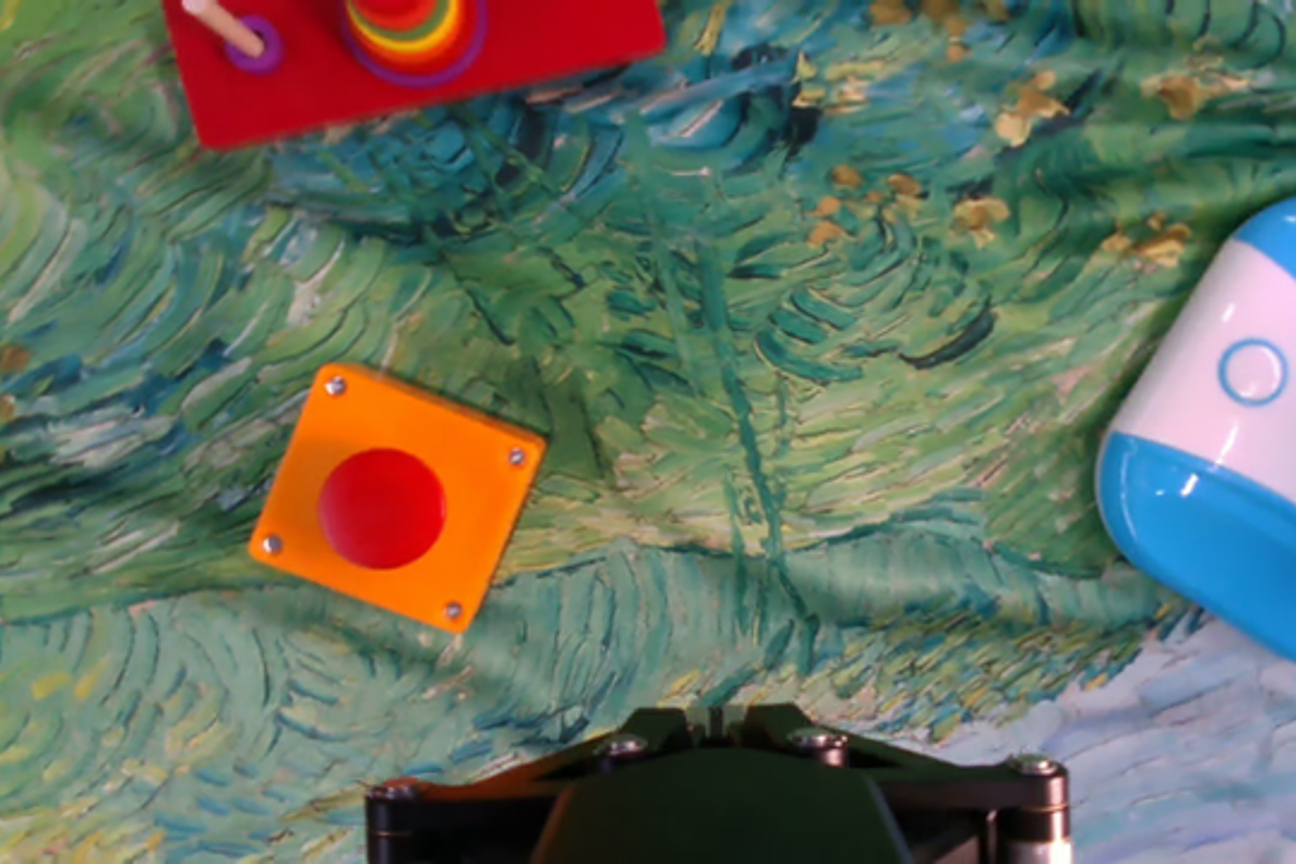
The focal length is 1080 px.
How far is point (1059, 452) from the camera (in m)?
0.450
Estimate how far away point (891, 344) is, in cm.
44.1
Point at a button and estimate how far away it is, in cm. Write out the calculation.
Location: (1254, 373)
Edges: (1220, 372), (1285, 372)
Apparent size = 1285 - 1220 = 65 px
Real size ≈ 2.5 cm
Depth = focal length × real size / apparent size = 1080 × 2.5 / 65 = 41.5 cm
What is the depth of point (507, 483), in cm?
37.5
